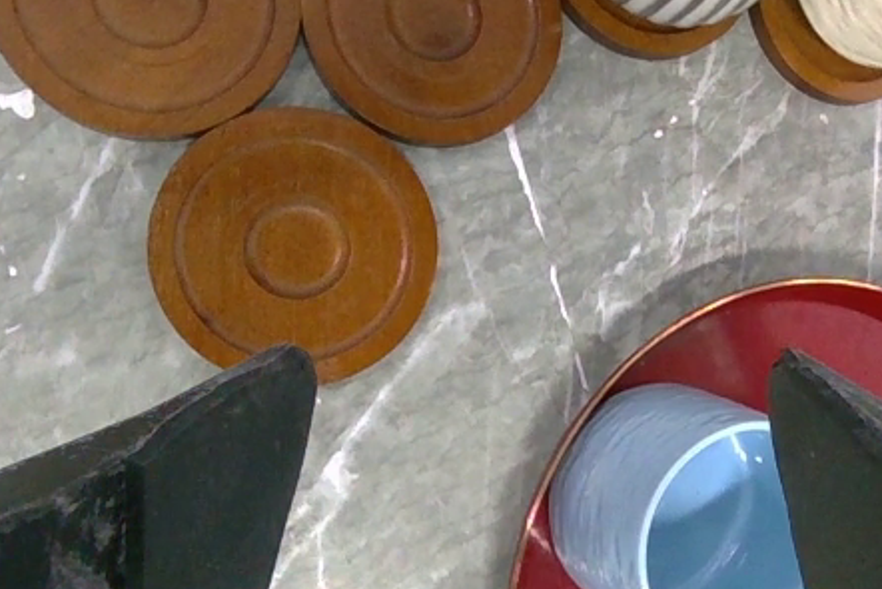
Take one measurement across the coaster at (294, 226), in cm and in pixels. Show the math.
Actual size ≈ 10.8 cm
Edges: (150, 219), (436, 265)
Size in pixels = √((436 - 150)² + (265 - 219)²) = 290 px
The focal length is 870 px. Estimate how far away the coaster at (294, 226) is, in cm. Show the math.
Distance from the camera = focal length × actual size / size in pixels = 870 × 10.8 / 290 = 32.4 cm
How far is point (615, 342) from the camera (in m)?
0.391
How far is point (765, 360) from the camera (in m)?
0.414
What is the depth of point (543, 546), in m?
0.370
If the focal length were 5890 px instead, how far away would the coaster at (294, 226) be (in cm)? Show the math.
Distance from the camera = focal length × actual size / size in pixels = 5890 × 10.8 / 290 = 219.4 cm
